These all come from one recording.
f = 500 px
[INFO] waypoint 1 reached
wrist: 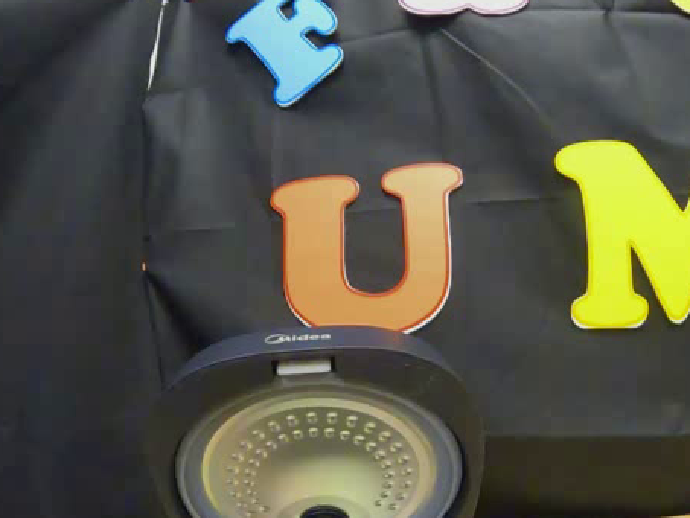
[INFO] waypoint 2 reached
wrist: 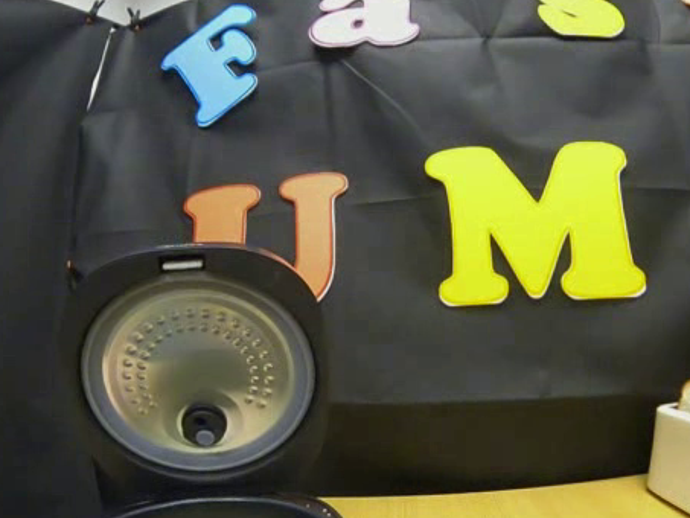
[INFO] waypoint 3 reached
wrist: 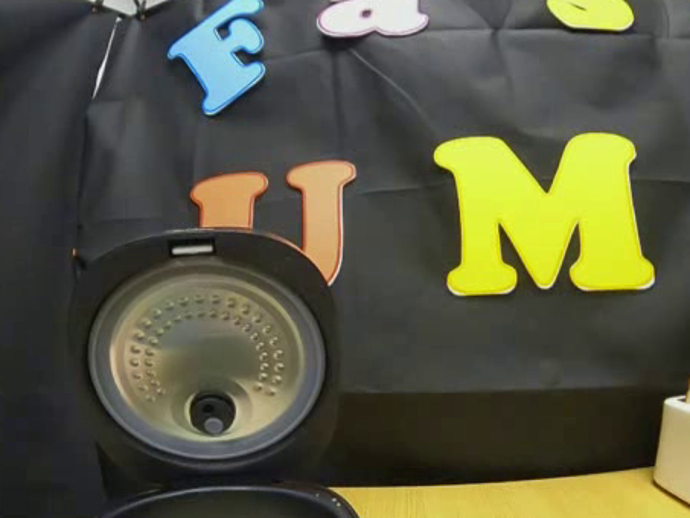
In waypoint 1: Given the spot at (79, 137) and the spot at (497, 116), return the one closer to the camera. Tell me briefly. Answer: The spot at (497, 116), I think.
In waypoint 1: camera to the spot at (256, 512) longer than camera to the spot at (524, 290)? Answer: no
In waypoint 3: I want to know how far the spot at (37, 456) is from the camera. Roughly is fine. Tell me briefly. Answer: Maybe 74cm.
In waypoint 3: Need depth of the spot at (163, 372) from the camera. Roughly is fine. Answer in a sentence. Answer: I'd say 36cm.
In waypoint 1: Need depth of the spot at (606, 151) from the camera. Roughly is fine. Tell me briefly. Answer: Approximately 59cm.
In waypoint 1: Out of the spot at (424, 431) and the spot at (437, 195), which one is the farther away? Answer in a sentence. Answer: The spot at (437, 195) is the farther one.
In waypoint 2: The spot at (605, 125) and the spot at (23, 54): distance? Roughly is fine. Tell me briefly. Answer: About 120cm apart.
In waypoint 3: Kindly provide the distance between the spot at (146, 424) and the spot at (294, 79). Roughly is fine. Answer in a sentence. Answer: My estimate is 78cm.
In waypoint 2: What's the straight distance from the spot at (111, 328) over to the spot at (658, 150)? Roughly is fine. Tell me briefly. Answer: About 82cm.
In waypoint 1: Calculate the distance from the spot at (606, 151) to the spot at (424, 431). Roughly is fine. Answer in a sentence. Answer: I'd say 54cm.
